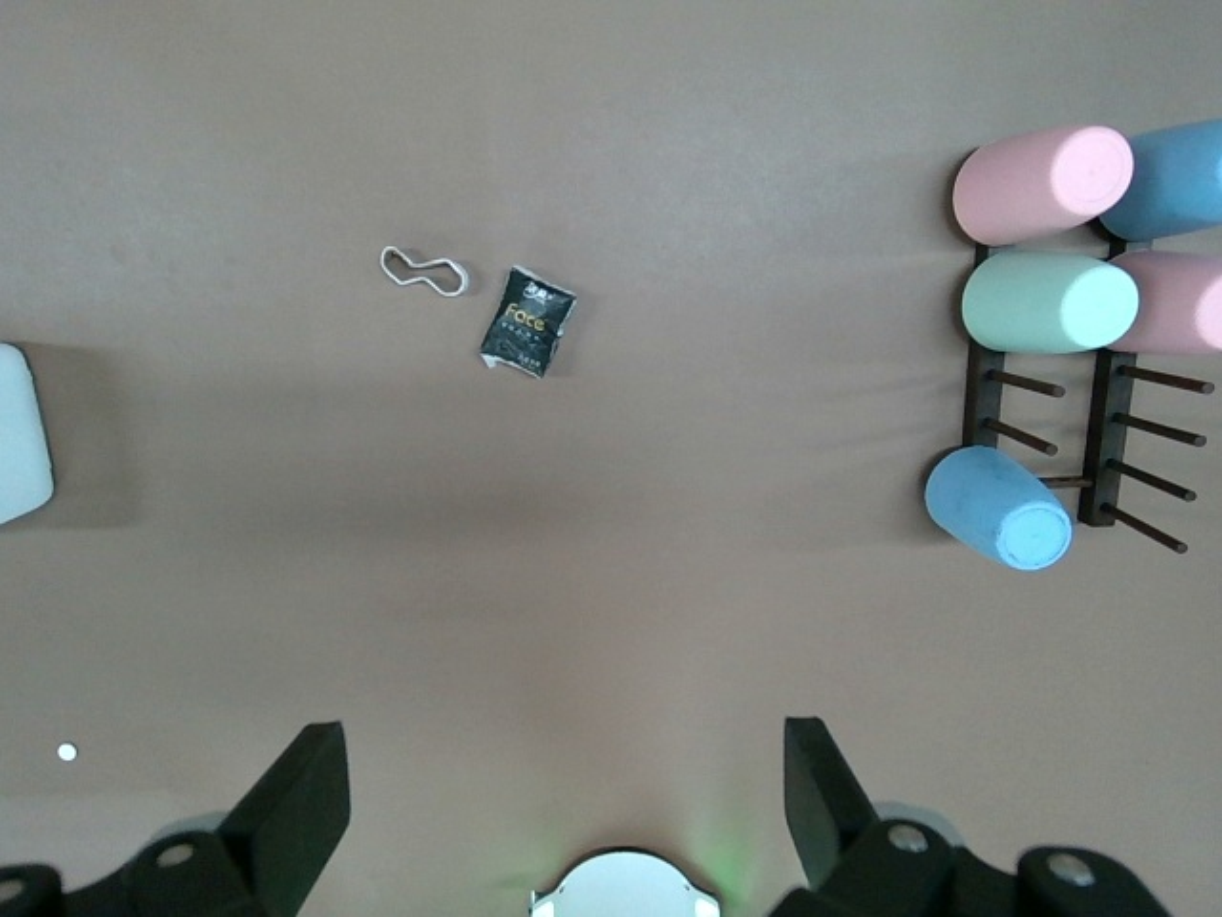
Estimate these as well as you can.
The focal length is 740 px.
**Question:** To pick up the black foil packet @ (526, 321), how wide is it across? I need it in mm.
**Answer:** 54 mm

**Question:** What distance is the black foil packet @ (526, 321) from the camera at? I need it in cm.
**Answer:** 58.2 cm

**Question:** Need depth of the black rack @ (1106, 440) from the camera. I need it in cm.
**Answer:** 60.8 cm

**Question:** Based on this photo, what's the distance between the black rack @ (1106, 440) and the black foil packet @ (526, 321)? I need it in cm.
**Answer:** 48.7 cm

